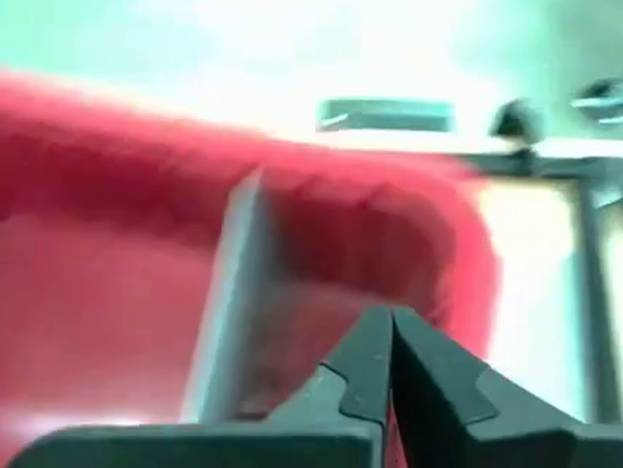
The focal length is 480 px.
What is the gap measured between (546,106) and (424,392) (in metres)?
1.522

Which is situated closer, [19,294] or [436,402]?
[436,402]

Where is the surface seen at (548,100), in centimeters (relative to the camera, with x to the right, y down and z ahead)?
(70.8, -39.7, 138.1)

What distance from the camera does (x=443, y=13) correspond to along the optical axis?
1521 mm

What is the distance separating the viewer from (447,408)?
0.063 m

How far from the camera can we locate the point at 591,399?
365mm

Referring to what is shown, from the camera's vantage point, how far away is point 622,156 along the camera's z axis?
1.423ft

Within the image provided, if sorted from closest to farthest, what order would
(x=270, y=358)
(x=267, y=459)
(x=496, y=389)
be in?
1. (x=267, y=459)
2. (x=496, y=389)
3. (x=270, y=358)

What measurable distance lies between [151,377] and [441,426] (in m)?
0.345

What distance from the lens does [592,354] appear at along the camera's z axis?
37.7 cm

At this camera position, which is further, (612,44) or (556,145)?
(612,44)

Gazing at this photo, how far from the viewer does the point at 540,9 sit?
150.7cm

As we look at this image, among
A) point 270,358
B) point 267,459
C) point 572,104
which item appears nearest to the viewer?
point 267,459

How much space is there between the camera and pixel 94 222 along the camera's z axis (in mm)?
400

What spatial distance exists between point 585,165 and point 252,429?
1.591 ft

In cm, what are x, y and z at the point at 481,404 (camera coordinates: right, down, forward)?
(2.3, 2.3, 6.1)

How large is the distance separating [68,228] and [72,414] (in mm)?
148

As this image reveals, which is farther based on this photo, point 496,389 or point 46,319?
point 46,319

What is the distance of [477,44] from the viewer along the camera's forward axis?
1.470 metres

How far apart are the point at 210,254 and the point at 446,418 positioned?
349mm

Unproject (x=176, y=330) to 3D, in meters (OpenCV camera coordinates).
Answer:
(-0.105, 0.076, 0.381)

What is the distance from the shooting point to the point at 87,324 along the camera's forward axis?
1.270 feet

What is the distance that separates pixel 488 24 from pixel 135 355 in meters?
1.526
